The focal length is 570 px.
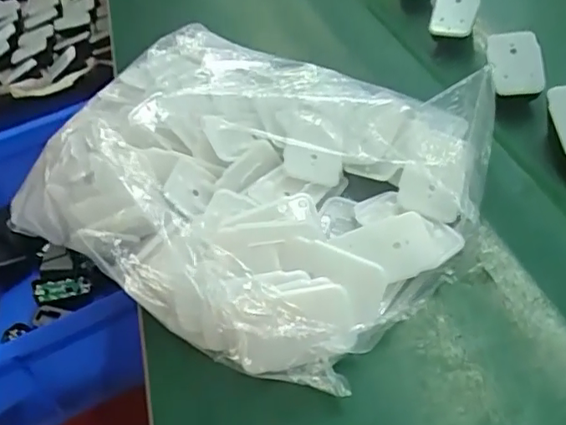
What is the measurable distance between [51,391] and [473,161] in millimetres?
455

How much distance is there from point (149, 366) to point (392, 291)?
6.34 inches

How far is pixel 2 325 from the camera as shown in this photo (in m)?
0.696

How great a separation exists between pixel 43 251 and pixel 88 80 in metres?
0.302

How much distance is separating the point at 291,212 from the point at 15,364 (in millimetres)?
320

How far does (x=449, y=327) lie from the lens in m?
0.334

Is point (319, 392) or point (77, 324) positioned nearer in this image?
point (319, 392)

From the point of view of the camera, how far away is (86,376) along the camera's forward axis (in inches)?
22.98

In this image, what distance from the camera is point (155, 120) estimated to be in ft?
1.408

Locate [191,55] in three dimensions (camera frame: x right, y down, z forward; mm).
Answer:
(-78, -134, 486)

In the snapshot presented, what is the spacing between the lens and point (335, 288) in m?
0.324

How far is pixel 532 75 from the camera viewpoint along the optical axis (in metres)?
0.449

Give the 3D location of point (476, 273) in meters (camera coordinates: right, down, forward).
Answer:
(0.123, 0.038, 0.354)

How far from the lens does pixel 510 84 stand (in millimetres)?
445

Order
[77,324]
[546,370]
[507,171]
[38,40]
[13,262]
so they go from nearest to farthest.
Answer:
1. [546,370]
2. [507,171]
3. [77,324]
4. [13,262]
5. [38,40]

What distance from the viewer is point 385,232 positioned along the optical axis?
1.180 ft

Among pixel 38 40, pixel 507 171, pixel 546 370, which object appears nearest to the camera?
pixel 546 370

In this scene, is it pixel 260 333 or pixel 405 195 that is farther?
pixel 405 195

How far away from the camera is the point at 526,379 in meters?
0.303

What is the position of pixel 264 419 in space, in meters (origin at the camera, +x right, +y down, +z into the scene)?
(-0.010, 0.115, 0.315)

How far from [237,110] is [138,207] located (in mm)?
109

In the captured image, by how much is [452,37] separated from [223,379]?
0.383 metres
